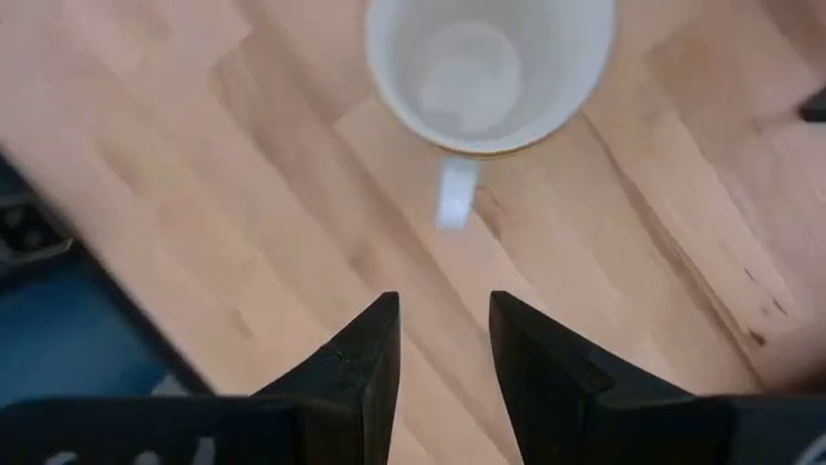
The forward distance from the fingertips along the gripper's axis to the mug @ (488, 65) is 19 cm.
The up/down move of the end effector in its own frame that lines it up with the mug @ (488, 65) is 6 cm up.
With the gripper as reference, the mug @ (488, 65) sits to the right.
